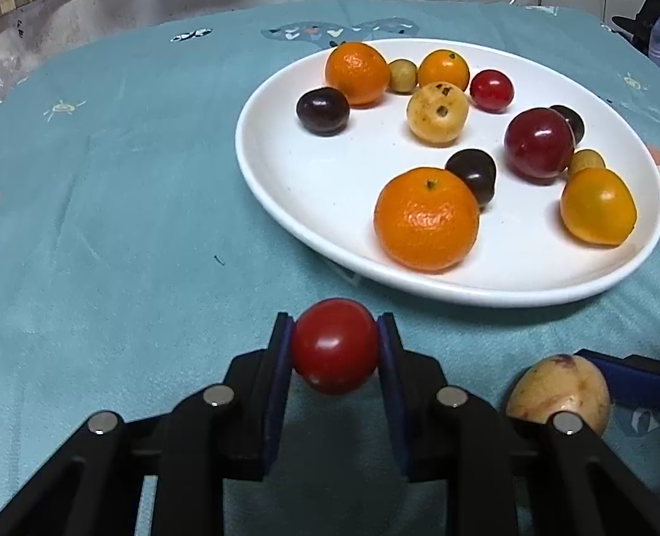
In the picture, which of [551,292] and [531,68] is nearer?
[551,292]

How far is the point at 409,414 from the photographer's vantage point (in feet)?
0.26

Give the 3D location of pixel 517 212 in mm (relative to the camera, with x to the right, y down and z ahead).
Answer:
(100, -28, 187)

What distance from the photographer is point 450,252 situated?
14.9 centimetres

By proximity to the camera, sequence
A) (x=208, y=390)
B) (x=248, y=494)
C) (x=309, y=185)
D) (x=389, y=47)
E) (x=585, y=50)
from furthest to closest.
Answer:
(x=585, y=50), (x=389, y=47), (x=309, y=185), (x=248, y=494), (x=208, y=390)

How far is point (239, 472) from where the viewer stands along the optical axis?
71mm

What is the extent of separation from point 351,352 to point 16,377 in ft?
0.53

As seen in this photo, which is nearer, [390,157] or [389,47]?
[390,157]

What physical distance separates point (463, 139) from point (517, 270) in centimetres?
10.6

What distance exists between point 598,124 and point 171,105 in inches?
12.94

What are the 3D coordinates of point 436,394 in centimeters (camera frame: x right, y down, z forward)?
(2.4, 2.9, 8.3)

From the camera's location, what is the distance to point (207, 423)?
0.07m

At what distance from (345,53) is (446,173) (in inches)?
5.33

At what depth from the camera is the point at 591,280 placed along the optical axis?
124 mm

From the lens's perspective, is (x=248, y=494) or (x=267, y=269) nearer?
(x=248, y=494)

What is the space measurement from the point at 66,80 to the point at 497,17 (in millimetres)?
549

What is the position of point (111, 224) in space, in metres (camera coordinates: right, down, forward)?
(-0.125, -0.022, 0.195)

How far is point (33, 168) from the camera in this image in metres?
0.23

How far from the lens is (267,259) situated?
179mm

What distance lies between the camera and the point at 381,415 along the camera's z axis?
13.4 cm

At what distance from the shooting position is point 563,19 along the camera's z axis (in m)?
0.41

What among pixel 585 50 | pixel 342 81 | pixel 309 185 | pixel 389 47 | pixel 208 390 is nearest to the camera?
pixel 208 390

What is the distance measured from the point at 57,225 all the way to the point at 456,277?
0.23m
